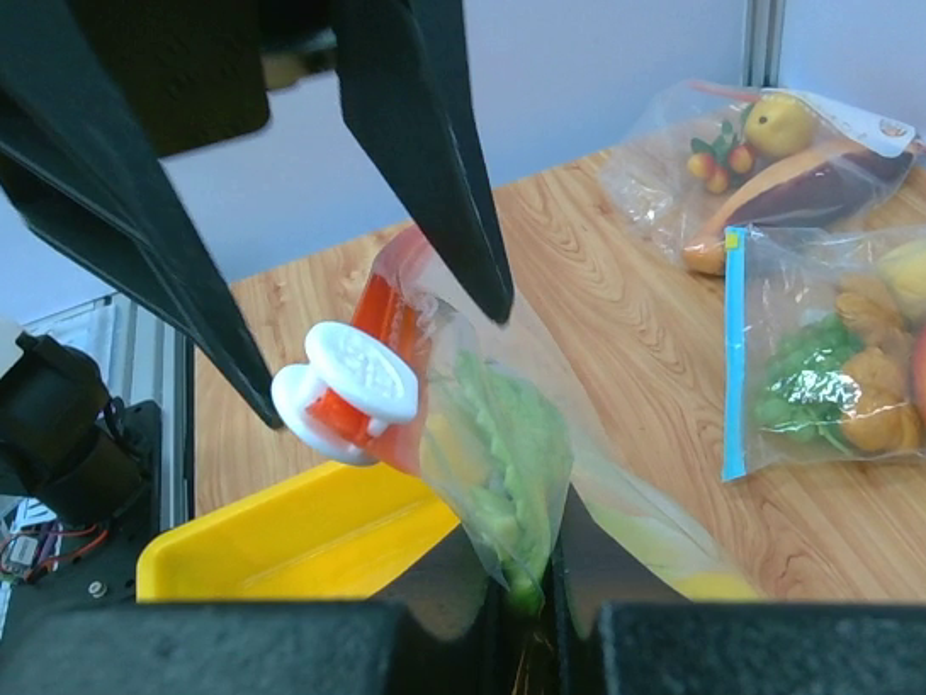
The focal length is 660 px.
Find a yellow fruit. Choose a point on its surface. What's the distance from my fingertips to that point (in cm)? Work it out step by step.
Where the fingertips would meet: at (531, 495), depth ≈ 14.9 cm
Yellow fruit: at (779, 128), depth ≈ 59.7 cm
Forward = object depth − fingertip depth = 59.7 − 14.9 = 44.8 cm
Right of the fingertips ≈ 22.3 cm
Down from the fingertips ≈ -27.3 cm
Straight-line distance = √(forward² + right² + down²) = √(44.8² + 22.3² + (-27.3)²) = 57.0 cm
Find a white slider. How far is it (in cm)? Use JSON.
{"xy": [352, 364], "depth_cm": 6.9}
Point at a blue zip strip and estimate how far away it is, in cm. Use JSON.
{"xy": [734, 468], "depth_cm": 41.6}
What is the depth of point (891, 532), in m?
0.391
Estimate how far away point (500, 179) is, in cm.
77.2
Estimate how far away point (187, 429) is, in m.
0.560
